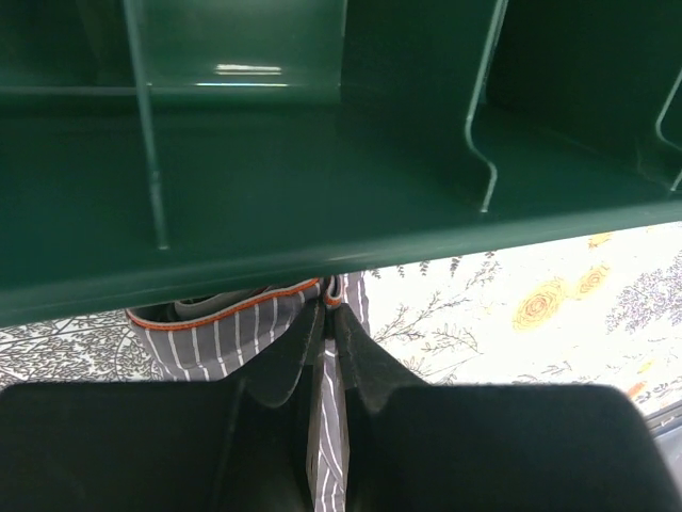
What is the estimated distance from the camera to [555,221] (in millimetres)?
84

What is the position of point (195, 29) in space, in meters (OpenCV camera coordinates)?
(-0.037, -0.062, 0.112)

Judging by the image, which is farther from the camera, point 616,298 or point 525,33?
point 616,298

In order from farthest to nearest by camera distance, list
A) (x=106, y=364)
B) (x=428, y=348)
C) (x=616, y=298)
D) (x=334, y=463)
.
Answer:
(x=616, y=298) > (x=428, y=348) > (x=334, y=463) > (x=106, y=364)

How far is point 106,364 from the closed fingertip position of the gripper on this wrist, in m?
0.091

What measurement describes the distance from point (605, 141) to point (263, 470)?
12.1 cm

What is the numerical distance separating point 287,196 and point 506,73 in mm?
110

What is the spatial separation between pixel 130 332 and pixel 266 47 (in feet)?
0.370

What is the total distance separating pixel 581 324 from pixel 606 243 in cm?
7.0

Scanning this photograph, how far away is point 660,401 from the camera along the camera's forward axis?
45.2cm

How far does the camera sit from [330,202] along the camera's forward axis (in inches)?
3.06

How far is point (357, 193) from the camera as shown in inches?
3.22

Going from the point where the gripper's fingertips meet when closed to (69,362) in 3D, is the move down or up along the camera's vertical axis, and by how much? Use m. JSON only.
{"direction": "down", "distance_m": 0.020}

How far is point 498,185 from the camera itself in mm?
92

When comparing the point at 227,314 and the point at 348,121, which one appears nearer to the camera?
the point at 348,121

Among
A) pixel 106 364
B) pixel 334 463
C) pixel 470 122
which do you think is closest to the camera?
pixel 470 122

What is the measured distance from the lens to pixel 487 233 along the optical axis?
0.078 m

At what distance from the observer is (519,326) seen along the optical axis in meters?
0.261

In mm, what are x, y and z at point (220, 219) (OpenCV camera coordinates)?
(-19, -7, 69)

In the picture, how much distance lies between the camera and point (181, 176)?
80mm

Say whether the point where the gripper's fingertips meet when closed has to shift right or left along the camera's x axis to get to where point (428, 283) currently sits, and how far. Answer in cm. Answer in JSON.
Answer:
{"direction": "right", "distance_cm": 4.9}

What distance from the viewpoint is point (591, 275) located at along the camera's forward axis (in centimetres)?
26.1

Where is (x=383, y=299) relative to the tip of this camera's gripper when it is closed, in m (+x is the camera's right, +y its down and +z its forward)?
(0.025, 0.001, 0.051)

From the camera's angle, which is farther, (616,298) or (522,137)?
(616,298)

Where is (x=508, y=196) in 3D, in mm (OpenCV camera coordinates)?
(37, -13, 88)

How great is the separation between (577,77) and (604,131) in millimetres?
19

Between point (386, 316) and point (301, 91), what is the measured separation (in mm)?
118
